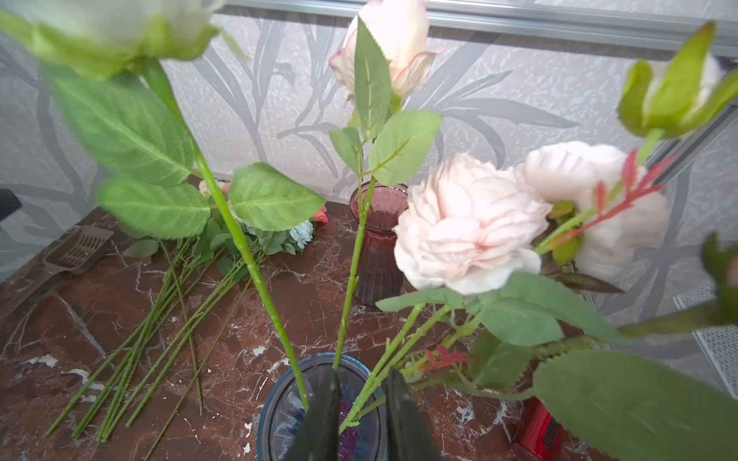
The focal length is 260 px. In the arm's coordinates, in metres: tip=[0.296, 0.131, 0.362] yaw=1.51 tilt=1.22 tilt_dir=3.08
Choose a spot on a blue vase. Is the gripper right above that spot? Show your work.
Blue vase: pixel (362, 442)
Where the gripper would land: (356, 444)
Gap right in the image: about 0.005 m
Gap up in the image: about 0.000 m
Image right, in the arm's axes = (cos(yaw), sin(yaw)) = (cos(1.51), sin(1.51)) = (0.061, 0.998)
Image up, in the arm's axes = (-sin(yaw), cos(yaw)) = (-0.998, 0.061)
Move = gap right * image right + gap up * image up = 0.005 * (0.061, 0.998) + 0.000 * (-0.998, 0.061) = (0.000, 0.005) m
Target = tip + move = (0.296, 0.131) + (0.000, 0.005) = (0.296, 0.136) m
Length of the move = sqrt(0.000^2 + 0.005^2) = 0.005 m
Lined up (within 0.02 m)? 0.005 < 0.02, so yes
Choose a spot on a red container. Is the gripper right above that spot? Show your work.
Red container: pixel (539, 439)
Where the gripper would land: (356, 444)
Gap right in the image: about 0.241 m
Gap up in the image: about 0.017 m
Image right, in the arm's axes = (cos(yaw), sin(yaw)) = (cos(1.51), sin(1.51)) = (0.061, 0.998)
Image up, in the arm's axes = (-sin(yaw), cos(yaw)) = (-0.998, 0.061)
Move = gap right * image right + gap up * image up = 0.241 * (0.061, 0.998) + 0.017 * (-0.998, 0.061) = (-0.002, 0.242) m
Target = tip + move = (0.296, 0.131) + (-0.002, 0.242) = (0.294, 0.373) m
Length of the move = sqrt((-0.002)^2 + 0.242^2) = 0.242 m
Lined up (within 0.02 m)? 0.242 >= 0.02, so no
